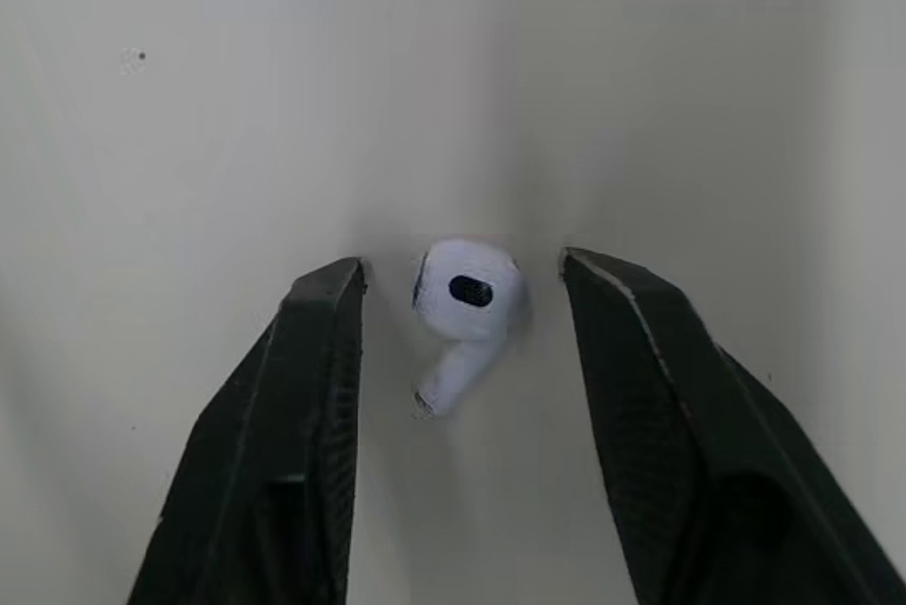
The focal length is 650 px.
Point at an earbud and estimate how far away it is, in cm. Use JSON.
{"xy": [461, 307], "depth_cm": 10.0}
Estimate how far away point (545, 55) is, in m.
0.094
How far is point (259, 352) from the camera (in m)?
0.072
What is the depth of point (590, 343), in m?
0.084
